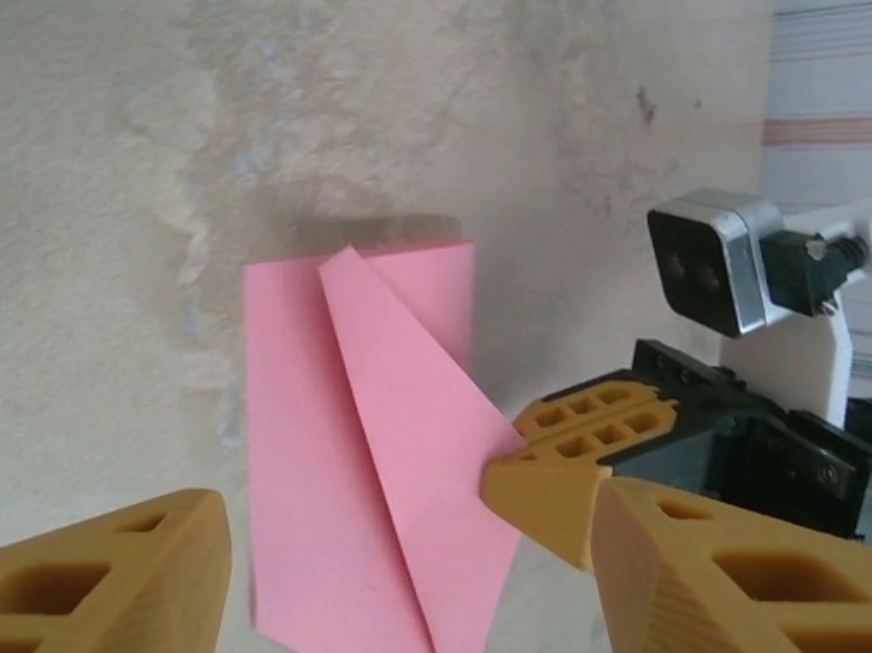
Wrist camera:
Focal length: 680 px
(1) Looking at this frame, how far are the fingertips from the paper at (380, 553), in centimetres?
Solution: about 14.8 cm
